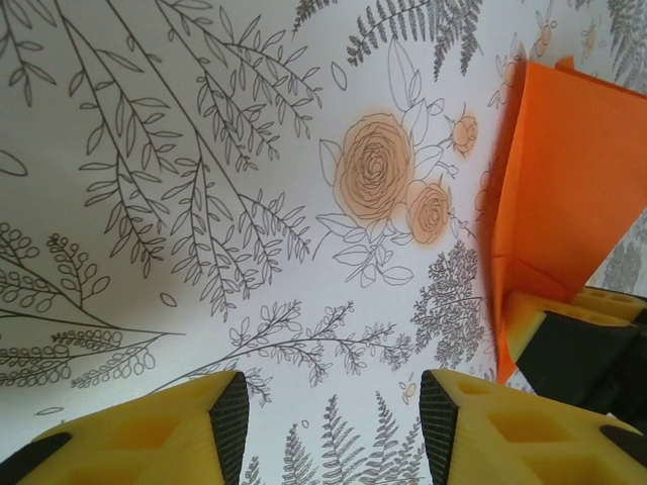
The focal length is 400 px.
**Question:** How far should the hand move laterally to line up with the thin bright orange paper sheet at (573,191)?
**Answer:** About 5 inches to the right.

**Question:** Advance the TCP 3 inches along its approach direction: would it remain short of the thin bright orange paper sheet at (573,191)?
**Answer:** Yes.

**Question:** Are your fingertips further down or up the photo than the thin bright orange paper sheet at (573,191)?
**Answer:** The fingertips are further down in the photo.

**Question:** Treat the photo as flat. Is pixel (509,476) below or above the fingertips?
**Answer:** Pixel (509,476) appears below the fingertips in the photo.

